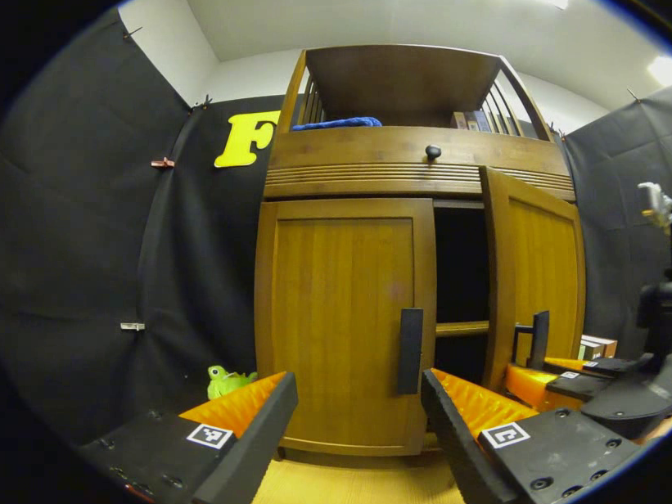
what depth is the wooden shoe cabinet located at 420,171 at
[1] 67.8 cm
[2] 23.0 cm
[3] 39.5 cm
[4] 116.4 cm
3
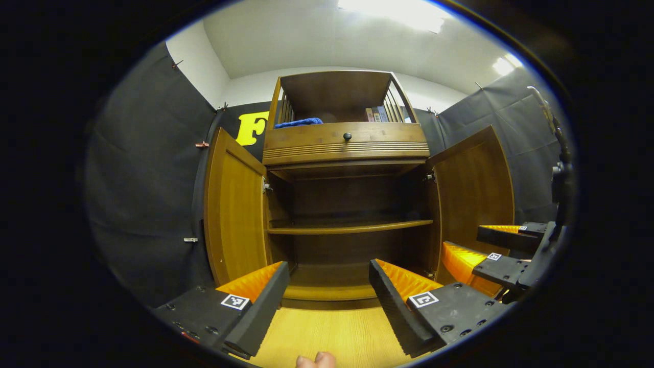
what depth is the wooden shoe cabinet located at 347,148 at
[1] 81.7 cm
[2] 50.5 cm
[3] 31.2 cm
2
